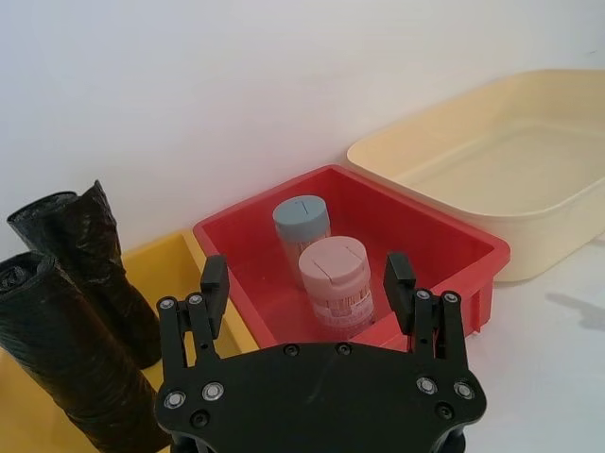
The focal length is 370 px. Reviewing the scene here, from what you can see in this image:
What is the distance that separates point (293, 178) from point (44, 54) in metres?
0.268

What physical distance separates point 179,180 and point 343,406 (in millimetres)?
353

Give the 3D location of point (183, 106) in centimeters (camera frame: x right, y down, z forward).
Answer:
(-12.0, -12.5, 37.8)

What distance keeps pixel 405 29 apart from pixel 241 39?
21.1 centimetres

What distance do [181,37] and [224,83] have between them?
59 millimetres

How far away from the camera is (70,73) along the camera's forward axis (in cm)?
32.3

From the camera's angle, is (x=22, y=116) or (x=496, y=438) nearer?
(x=496, y=438)

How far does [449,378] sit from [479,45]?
1.797ft

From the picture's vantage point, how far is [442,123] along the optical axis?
0.543 metres

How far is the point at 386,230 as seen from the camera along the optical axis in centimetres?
39.7

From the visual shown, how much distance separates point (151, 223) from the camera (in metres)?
0.405

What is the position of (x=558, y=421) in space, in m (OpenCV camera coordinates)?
(0.166, 0.125, 0.239)

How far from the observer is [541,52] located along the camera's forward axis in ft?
1.887

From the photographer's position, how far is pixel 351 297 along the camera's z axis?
27.3 cm

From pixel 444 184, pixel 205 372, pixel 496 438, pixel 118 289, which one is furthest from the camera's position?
pixel 444 184

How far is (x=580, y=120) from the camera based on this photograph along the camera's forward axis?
517 millimetres

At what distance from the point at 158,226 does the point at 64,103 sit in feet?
0.479

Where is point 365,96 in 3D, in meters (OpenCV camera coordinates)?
(0.081, -0.168, 0.474)

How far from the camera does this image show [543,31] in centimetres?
55.9

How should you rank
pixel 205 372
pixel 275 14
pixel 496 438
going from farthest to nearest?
1. pixel 275 14
2. pixel 496 438
3. pixel 205 372

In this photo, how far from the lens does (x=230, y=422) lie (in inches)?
3.75

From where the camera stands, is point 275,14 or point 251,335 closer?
point 251,335

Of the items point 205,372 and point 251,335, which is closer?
point 205,372
